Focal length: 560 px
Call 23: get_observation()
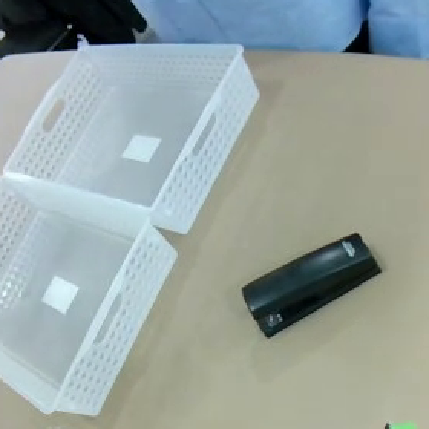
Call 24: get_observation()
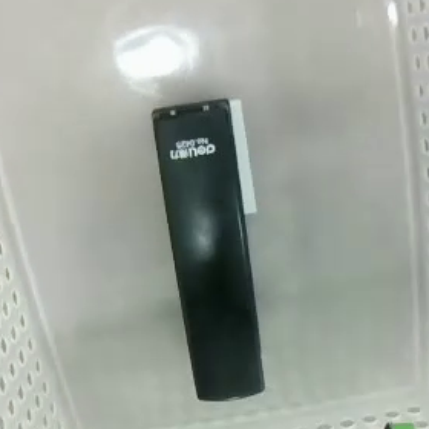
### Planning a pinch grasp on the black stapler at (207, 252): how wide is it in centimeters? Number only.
2.8

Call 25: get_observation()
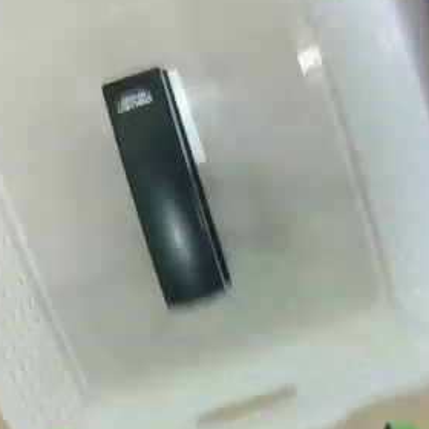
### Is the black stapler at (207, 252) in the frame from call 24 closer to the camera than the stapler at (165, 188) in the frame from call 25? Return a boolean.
True

